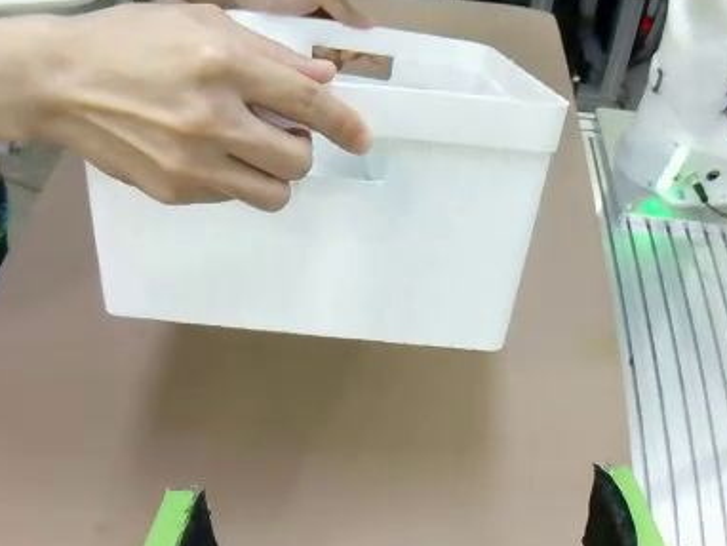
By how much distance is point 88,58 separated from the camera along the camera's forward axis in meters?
0.253

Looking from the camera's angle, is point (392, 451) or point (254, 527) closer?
point (254, 527)

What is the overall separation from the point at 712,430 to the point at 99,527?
64.0cm

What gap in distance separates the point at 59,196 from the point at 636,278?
0.699 m

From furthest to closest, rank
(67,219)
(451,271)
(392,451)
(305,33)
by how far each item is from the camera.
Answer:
(67,219) → (305,33) → (392,451) → (451,271)

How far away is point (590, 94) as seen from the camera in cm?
213.7

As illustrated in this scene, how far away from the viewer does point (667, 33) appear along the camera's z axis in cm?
81.8

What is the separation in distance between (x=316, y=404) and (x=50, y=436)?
22.5 cm

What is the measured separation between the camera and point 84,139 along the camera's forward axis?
270 millimetres

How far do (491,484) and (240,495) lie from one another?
194 mm

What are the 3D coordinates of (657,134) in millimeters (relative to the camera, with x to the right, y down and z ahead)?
(405, -192, 881)

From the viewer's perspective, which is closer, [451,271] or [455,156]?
[455,156]

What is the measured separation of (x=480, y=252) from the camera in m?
0.403

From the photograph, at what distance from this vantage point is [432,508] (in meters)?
0.499

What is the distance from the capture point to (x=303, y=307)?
1.390ft

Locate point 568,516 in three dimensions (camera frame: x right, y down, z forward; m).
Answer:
(0.160, 0.187, 0.497)

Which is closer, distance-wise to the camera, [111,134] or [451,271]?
[111,134]

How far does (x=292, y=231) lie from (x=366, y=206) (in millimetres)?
45

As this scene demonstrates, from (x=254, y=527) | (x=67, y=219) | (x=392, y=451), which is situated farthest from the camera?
(x=67, y=219)

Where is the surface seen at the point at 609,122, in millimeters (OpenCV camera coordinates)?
(389, -237, 1028)

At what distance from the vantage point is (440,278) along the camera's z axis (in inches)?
16.26

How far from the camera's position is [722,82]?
2.626 feet

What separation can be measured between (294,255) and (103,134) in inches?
6.18
